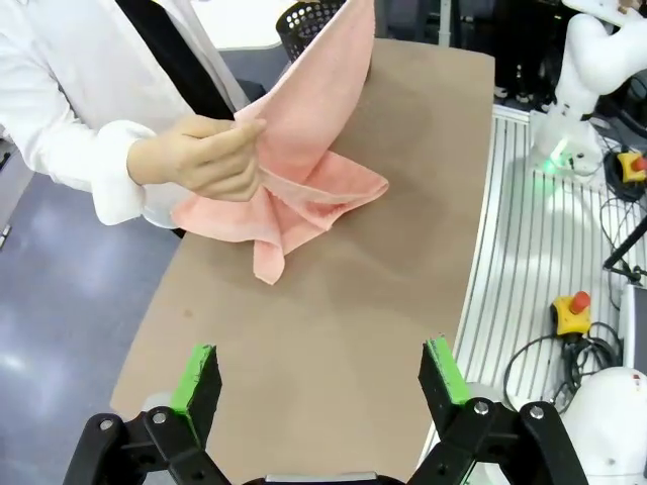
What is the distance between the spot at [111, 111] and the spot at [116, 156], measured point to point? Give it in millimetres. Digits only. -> 251
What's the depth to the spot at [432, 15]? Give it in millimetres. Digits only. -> 1924
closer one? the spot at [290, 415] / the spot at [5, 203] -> spot at [290, 415]
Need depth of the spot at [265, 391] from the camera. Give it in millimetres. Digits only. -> 602
